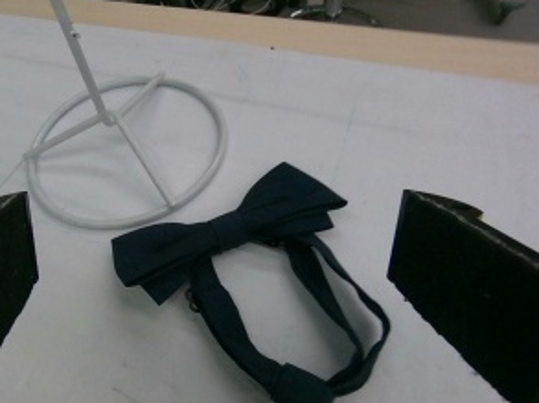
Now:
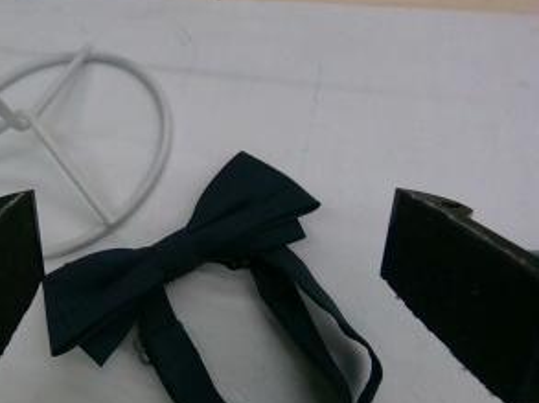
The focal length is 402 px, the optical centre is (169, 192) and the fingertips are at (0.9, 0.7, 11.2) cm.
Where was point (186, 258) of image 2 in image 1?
[233, 232]
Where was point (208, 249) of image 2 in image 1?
[253, 227]
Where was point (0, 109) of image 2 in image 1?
[98, 105]
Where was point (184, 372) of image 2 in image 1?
[226, 321]
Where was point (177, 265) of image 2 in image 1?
[226, 237]
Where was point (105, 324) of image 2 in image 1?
[165, 273]
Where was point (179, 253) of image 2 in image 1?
[228, 228]
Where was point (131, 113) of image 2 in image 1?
[194, 126]
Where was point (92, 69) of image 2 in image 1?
[163, 91]
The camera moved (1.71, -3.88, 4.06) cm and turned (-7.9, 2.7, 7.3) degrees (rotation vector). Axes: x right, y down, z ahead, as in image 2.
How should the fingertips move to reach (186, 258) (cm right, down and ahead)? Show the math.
Same point in image 1: (233, 232)
Lens distortion: small
Corrected for the turn = (233, 232) rotated by (7.9, -2.7, -7.3) degrees = (215, 169)
Parallax in y = 169 - 258 = -89 px
Pixels from centre = 169 - 192 = -23 px
Depth = (focal length × move down - pixels from centre × move ahead) / parallax = (402 × (-3.88) - (-23) × 4.06) / (-89) = (-1559.76 - (-93.38)) / (-89) = -1466.38 / (-89) = 16.5 cm
Right of the camera = (x - centre x) × depth / focal length = (186 - 169) × 16.5 / 402 = 0.7 cm
Down from the camera = (y - centre y) × depth / focal length = (258 - 192) × 16.5 / 402 = 2.7 cm
Offset = (right, down, depth) - fingertips = (0.7, 2.7, 16.5) - (0.9, 0.7, 11.2) = (-0.2, 2.0, 5.3) cm
Would the fingertips close on that exact spot? no
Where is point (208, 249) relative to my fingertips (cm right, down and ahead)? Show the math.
Same point in image 1: (253, 227)
Lens distortion: small
Corrected for the turn = (253, 227) rotated by (7.9, -2.7, -7.3) degrees = (234, 162)
Parallax in y = 162 - 249 = -87 px
Pixels from centre = 162 - 192 = -30 px
Depth = (focal length × move down - pixels from centre × move ahead) / parallax = (402 × (-3.88) - (-30) × 4.06) / (-87) = (-1559.76 - (-121.8)) / (-87) = -1437.96 / (-87) = 16.5 cm
Right of the camera = (x - centre x) × depth / focal length = (208 - 169) × 16.5 / 402 = 1.6 cm
Down from the camera = (y - centre y) × depth / focal length = (249 - 192) × 16.5 / 402 = 2.3 cm
Offset = (right, down, depth) - fingertips = (1.6, 2.3, 16.5) - (0.9, 0.7, 11.2) = (0.7, 1.6, 5.3) cm
Would the fingertips close on that exact spot? no
